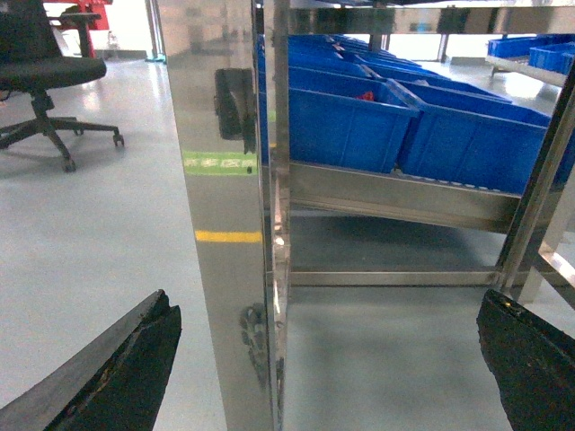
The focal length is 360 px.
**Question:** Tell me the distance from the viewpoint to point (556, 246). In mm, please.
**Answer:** ~764 mm

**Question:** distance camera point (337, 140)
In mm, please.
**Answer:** ~823 mm

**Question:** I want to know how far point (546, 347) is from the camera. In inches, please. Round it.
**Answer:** ~3 in

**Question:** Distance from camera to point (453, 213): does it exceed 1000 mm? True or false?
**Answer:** False

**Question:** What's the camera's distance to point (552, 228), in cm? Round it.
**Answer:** ~74 cm

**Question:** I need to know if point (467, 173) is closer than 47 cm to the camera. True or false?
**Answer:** False

